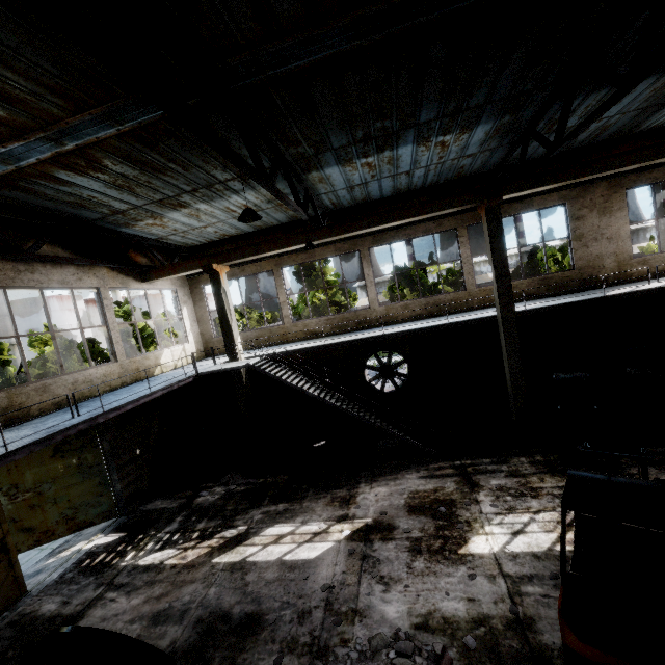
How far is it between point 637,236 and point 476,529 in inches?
2471

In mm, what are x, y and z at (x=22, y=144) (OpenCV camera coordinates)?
(-6027, -3644, 6461)

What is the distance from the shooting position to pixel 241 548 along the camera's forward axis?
831cm

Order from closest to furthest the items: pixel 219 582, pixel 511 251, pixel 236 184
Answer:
pixel 219 582 → pixel 236 184 → pixel 511 251

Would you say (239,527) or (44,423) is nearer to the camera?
(44,423)

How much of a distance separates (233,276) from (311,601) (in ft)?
42.6

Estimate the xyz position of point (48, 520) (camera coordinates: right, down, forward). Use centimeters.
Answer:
(-872, 576, 1020)

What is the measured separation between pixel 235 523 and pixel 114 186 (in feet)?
32.0

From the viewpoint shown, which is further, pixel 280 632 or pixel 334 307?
pixel 334 307

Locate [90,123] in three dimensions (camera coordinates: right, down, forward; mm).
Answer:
(-4527, -3923, 6230)

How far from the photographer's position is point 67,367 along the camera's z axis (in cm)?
3297

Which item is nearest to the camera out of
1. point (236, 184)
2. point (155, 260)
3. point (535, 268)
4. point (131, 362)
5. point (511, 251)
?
point (236, 184)

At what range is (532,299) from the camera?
13555 millimetres

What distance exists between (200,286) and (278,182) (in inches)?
308

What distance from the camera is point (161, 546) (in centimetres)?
902

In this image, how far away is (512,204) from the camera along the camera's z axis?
13258 millimetres

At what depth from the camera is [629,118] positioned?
427 inches

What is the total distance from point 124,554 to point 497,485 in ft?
33.3

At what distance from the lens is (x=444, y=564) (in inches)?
262

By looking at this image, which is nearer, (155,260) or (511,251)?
(155,260)

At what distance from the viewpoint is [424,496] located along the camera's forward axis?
8.94m

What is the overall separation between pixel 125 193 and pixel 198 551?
32.2 feet

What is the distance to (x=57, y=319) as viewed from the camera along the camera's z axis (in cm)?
6178
